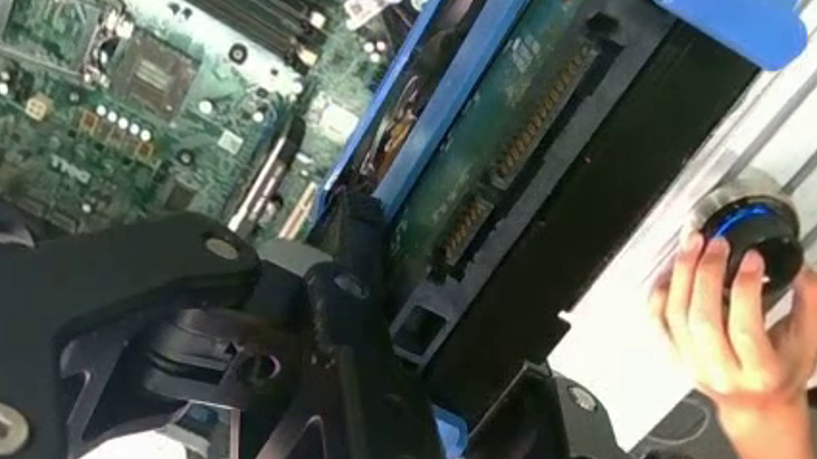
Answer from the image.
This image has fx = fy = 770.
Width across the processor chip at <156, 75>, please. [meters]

0.042 m

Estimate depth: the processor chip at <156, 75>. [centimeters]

45.2 cm

